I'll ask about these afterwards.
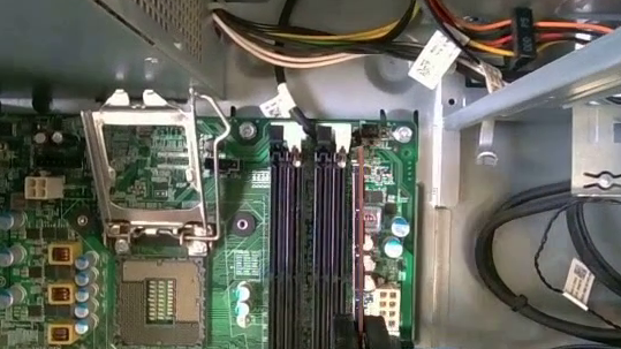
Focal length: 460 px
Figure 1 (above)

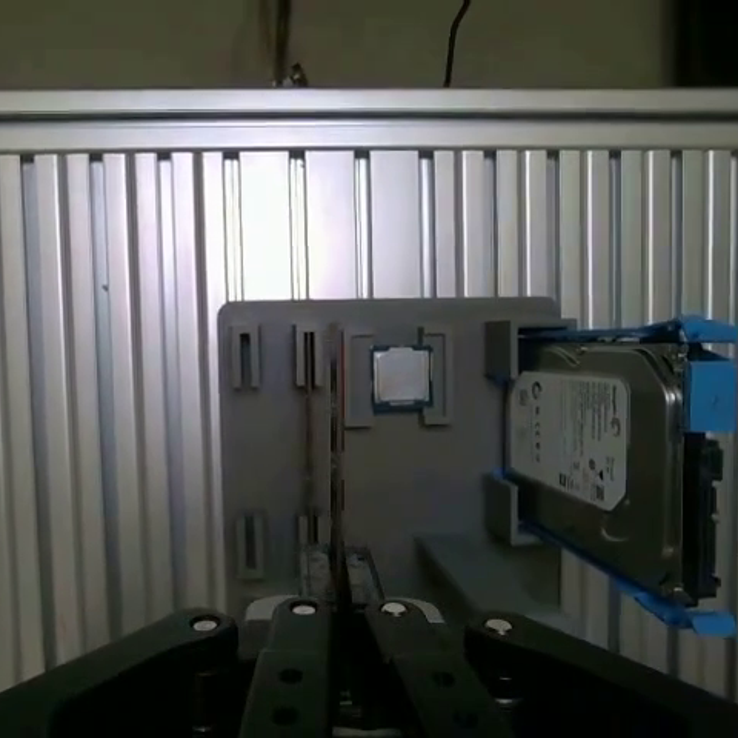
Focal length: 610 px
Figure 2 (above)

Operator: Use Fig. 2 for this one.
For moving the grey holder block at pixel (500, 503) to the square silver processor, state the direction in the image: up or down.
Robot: Up.
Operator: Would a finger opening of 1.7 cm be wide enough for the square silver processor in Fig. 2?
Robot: No.
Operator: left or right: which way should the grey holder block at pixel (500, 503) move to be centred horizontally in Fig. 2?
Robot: Left.
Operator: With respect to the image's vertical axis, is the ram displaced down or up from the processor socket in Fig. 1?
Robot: Up.
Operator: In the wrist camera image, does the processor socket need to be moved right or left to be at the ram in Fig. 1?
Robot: Right.
